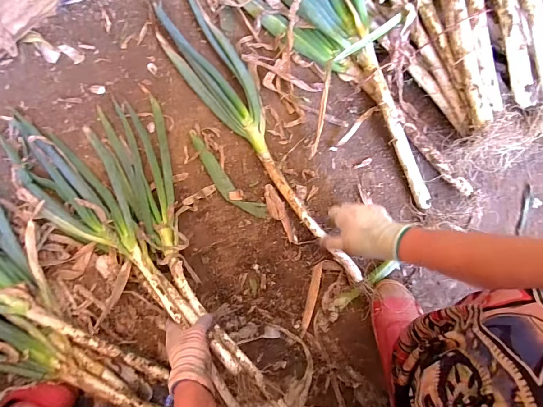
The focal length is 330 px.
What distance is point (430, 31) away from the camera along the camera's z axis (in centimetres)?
58.7

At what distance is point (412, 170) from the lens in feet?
2.067

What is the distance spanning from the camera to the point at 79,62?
2.263 feet

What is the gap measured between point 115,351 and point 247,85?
22.19 inches

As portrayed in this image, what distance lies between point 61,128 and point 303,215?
54.4 cm

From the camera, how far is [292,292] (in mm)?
642

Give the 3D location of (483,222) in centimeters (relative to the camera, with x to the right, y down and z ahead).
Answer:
(40.3, 3.6, 63.4)

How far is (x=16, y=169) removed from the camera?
0.657m

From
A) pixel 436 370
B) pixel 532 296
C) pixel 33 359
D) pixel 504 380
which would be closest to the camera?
pixel 504 380

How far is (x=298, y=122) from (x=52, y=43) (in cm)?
56.3

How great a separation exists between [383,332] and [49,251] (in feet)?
2.178

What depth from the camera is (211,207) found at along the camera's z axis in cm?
65.9

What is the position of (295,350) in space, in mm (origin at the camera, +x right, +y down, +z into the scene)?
(45, 276, 625)

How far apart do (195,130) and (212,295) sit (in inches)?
13.14

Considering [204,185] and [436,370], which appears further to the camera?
[204,185]

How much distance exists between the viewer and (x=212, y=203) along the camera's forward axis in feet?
2.159

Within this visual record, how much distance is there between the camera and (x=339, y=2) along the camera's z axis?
0.611 meters

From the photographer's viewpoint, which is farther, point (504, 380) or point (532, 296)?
point (532, 296)

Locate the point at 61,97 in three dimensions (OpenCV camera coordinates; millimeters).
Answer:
(-454, -230, 688)

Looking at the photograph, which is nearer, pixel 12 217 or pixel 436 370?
pixel 436 370

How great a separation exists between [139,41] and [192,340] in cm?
61.4

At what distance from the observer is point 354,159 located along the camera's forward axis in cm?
66.3

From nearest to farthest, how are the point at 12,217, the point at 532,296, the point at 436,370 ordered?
the point at 532,296
the point at 436,370
the point at 12,217
